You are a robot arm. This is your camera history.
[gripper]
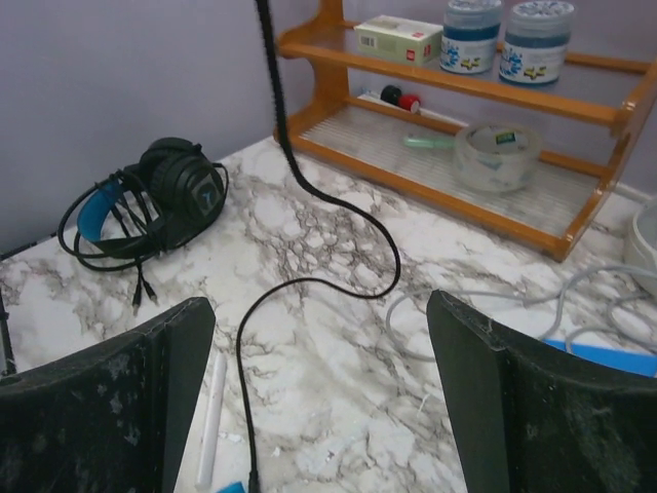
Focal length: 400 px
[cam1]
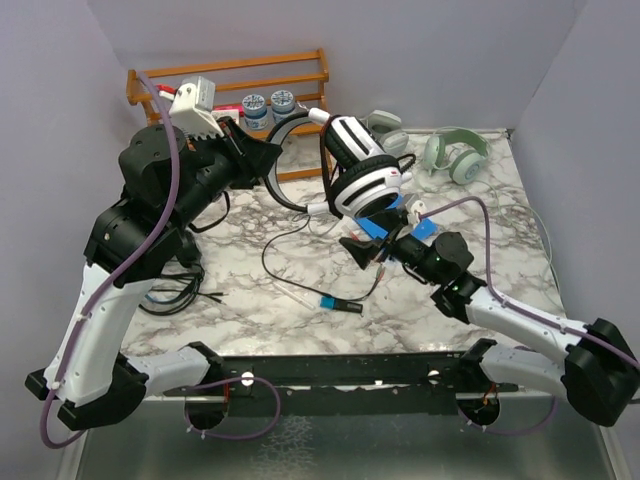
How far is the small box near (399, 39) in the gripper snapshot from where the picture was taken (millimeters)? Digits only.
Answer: 509
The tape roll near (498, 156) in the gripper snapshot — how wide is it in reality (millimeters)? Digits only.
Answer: 106
